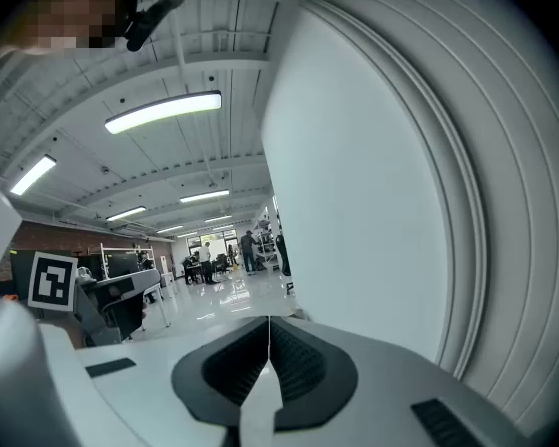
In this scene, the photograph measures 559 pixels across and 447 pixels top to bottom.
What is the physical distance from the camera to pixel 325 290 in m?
1.00

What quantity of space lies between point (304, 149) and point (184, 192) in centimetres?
418.5

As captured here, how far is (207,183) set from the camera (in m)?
3.88

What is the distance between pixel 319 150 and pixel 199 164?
2931 mm

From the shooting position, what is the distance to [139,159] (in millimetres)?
2041

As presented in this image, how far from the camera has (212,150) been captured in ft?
8.80

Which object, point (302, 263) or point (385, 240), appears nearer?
point (385, 240)

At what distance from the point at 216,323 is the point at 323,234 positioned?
2357mm

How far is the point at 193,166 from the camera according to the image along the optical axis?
2.85 m

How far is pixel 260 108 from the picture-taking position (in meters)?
1.67

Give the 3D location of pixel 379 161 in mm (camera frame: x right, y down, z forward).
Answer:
(381, -243, 510)

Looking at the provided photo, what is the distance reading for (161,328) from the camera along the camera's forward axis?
188.1cm

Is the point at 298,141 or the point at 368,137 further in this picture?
the point at 298,141

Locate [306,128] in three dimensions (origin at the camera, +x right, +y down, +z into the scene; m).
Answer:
(0.181, -0.628, 0.920)

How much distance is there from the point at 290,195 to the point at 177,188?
3720mm

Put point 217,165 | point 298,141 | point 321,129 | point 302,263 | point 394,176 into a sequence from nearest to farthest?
1. point 394,176
2. point 321,129
3. point 298,141
4. point 302,263
5. point 217,165

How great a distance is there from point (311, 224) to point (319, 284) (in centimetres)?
46.3

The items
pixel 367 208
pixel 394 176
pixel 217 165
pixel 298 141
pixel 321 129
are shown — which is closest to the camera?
pixel 394 176

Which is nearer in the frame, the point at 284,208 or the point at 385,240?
the point at 385,240

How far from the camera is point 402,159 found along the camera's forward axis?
0.42 meters

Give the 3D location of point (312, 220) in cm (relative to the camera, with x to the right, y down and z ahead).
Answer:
(23.4, -2.3, 106.4)

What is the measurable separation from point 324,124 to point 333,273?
0.88 meters

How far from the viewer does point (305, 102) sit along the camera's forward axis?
0.85 m
